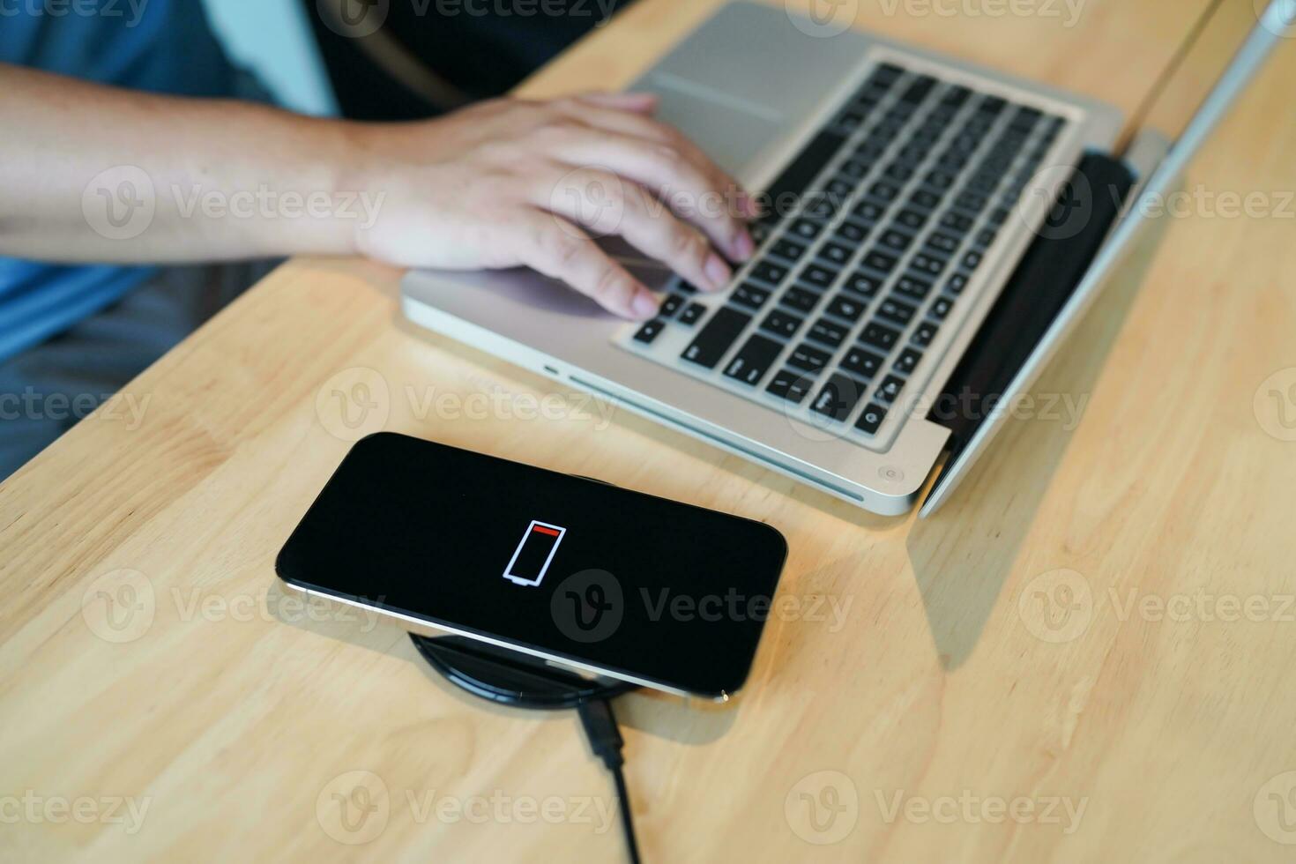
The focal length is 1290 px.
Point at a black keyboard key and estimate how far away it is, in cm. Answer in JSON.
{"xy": [802, 170], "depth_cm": 55.2}
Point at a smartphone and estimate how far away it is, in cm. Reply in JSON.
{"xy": [540, 565], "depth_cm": 42.2}
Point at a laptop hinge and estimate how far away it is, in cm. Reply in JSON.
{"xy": [1031, 298], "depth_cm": 50.5}
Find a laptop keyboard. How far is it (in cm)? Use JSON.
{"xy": [860, 254], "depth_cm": 51.5}
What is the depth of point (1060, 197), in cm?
55.0
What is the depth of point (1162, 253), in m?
0.554
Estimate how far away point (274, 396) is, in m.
0.481
